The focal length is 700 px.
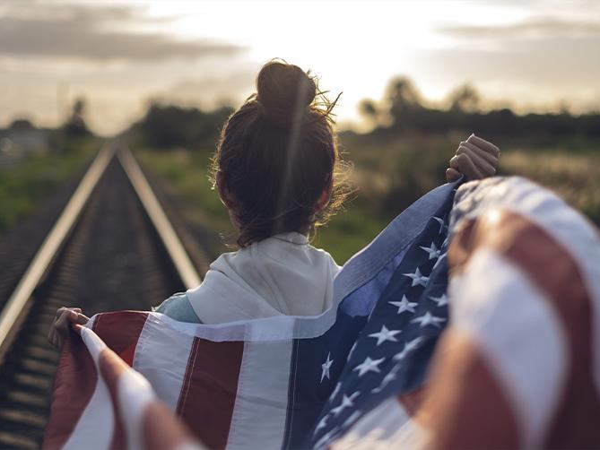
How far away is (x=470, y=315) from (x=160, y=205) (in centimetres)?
1228

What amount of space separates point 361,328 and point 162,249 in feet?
19.6

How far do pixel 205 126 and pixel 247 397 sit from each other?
5098cm

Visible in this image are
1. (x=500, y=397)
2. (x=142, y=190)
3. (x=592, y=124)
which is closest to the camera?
(x=500, y=397)

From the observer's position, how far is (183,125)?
6516cm

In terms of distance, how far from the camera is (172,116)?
70.3m

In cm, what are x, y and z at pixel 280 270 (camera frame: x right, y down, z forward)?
(-6, 13, 203)

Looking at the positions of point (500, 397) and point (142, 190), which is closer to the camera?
point (500, 397)

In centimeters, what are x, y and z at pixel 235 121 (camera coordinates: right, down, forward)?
(-19, -31, 205)

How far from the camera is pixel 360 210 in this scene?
1282cm

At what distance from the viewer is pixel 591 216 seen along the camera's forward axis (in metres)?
8.18

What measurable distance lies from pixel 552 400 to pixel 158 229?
8.44 metres

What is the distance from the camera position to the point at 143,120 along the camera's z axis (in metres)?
77.5

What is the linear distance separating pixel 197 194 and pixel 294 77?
1376 centimetres

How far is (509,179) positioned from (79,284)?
5.89 m

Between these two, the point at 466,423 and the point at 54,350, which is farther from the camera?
the point at 54,350

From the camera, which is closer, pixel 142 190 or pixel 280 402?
pixel 280 402

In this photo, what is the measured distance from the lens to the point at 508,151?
59.9 feet

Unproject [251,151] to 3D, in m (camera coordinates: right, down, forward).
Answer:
(-0.14, -0.21, 1.99)

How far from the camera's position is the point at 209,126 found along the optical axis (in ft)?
168

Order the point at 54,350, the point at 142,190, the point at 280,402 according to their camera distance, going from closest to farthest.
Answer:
the point at 280,402
the point at 54,350
the point at 142,190

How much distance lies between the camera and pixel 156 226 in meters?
9.53

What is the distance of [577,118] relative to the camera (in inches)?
1218
